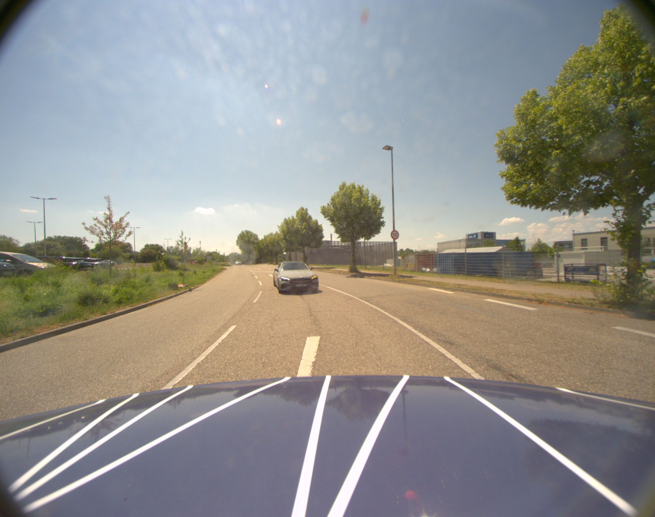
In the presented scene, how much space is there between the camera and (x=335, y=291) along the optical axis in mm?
11465

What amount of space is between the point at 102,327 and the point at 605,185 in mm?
14048

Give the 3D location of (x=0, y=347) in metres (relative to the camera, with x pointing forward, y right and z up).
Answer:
(4.56, -6.50, -1.72)

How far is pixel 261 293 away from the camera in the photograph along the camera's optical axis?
11459mm

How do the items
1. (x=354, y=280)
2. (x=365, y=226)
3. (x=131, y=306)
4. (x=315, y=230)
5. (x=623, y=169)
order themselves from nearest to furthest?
(x=623, y=169)
(x=131, y=306)
(x=354, y=280)
(x=365, y=226)
(x=315, y=230)

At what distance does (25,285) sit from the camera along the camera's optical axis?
888 cm

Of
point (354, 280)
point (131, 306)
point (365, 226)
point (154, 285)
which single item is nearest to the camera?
point (131, 306)

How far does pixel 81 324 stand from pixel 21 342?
137 centimetres

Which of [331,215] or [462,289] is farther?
[331,215]

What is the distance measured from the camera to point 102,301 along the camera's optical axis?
7916mm

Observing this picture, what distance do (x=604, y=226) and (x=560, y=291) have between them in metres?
4.92

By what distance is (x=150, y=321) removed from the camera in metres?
6.76

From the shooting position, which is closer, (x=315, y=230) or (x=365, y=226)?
(x=365, y=226)

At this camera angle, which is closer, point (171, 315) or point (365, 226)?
point (171, 315)

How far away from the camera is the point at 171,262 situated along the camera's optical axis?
24985mm

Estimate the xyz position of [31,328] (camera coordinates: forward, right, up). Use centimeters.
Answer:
(539, -696, -157)

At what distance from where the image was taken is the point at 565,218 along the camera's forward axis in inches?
297

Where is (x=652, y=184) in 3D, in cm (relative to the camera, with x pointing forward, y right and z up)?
(538, 756, 180)

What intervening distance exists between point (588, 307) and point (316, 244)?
1141 inches

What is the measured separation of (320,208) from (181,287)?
11760mm

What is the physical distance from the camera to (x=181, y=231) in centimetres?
2644

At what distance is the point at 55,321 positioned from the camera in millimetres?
5872

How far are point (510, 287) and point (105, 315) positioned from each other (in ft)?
51.9
